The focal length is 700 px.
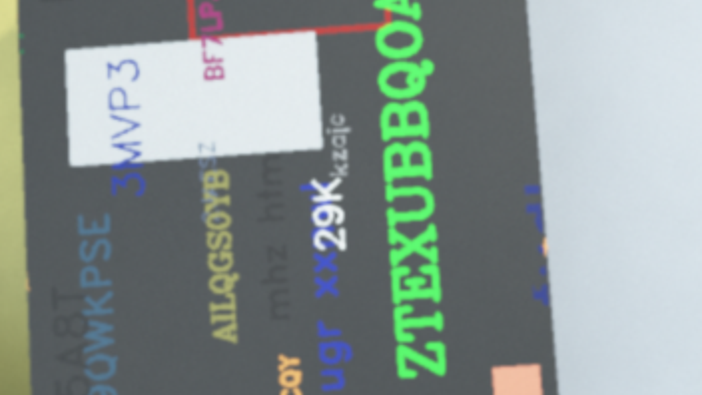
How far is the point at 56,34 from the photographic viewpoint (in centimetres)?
16.0

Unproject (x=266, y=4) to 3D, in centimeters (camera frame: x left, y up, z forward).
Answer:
(1.8, 4.2, 15.6)

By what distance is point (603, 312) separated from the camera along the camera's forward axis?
21.8 centimetres

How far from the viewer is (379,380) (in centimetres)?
15.1

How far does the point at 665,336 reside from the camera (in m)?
0.216

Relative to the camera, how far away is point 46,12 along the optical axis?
0.161 metres

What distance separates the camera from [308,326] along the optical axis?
152 mm

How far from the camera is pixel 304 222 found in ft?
0.503

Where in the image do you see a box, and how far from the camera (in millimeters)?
[284,180], 154 millimeters

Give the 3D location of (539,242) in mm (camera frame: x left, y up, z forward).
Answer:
(-40, -10, 148)

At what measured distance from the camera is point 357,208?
152 millimetres
